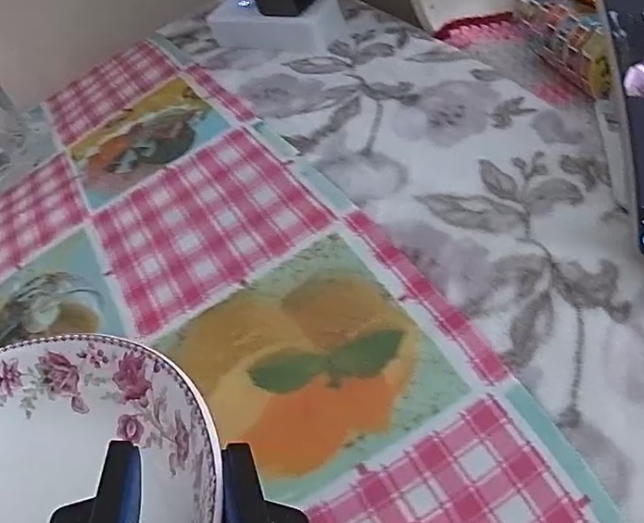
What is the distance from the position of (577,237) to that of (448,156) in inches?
3.59

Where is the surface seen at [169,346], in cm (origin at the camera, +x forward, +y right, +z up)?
(27.6, -7.6, -4.3)

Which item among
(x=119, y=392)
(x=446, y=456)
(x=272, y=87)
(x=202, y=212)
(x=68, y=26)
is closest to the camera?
(x=119, y=392)

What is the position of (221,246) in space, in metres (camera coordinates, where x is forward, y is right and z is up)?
(0.315, -0.056, 0.008)

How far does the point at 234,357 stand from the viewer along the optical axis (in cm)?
26.5

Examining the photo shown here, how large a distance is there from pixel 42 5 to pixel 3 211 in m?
0.26

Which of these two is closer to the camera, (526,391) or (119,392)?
(119,392)

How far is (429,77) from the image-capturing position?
373 millimetres

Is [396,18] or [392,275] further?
[396,18]

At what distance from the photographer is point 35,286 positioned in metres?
0.33

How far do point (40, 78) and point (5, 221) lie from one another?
24.6cm

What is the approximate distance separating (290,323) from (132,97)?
0.30 m

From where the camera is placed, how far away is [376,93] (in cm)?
37.6

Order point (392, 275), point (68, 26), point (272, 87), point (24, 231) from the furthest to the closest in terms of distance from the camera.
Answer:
point (68, 26) → point (272, 87) → point (24, 231) → point (392, 275)

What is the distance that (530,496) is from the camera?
19.2cm

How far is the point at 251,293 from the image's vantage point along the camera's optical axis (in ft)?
0.94

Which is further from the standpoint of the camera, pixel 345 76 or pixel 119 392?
pixel 345 76

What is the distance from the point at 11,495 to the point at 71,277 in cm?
19.7

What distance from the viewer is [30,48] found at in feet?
1.73

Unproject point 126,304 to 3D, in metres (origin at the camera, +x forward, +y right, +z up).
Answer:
(0.305, -0.109, -0.024)

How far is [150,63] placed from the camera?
19.23 inches

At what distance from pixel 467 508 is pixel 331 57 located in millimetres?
337

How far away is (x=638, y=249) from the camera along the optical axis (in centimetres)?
23.1
